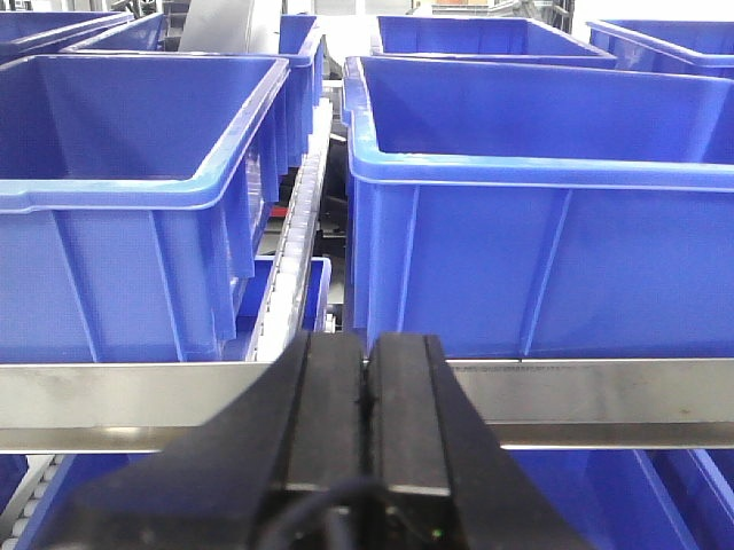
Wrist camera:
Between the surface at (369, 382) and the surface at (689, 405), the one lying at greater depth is the surface at (689, 405).
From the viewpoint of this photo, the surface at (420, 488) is 7 centimetres away.
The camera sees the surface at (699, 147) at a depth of 70 centimetres.
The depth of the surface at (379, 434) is 8 centimetres.
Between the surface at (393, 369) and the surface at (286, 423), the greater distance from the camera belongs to the surface at (393, 369).
